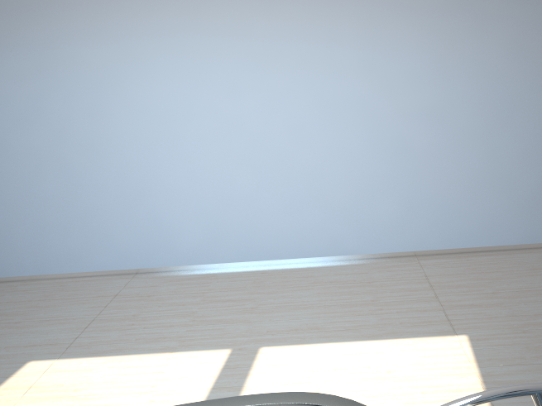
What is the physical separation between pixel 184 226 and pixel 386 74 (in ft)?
6.93

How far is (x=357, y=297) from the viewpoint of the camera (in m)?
5.20

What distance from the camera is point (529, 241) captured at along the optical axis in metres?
6.09

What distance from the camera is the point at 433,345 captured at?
4.19 m

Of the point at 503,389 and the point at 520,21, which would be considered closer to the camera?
the point at 503,389

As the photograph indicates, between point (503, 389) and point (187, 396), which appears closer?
point (503, 389)

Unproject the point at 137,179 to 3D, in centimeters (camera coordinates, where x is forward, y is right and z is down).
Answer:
(623, -112, -20)

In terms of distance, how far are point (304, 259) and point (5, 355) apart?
8.31 feet

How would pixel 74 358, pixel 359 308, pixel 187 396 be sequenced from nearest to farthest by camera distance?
pixel 187 396 < pixel 74 358 < pixel 359 308

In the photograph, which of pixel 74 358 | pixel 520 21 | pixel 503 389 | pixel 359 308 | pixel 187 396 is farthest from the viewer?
pixel 520 21

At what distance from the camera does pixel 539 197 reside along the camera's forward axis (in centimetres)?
602

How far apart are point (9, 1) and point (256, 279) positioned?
304 centimetres

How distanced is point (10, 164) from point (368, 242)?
10.1 ft

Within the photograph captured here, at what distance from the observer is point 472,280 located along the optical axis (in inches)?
211

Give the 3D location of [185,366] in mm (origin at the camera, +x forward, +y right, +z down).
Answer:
(4210, -477, 919)

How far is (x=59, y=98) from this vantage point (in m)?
6.15

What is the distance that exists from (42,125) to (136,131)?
79 cm

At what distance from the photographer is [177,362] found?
4.28m

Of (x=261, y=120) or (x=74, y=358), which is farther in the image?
(x=261, y=120)

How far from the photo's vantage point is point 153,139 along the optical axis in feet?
20.2

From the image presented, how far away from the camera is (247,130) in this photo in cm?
609

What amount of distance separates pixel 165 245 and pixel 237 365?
2337mm

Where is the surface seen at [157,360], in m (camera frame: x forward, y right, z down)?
(4.35, -0.66, 0.91)
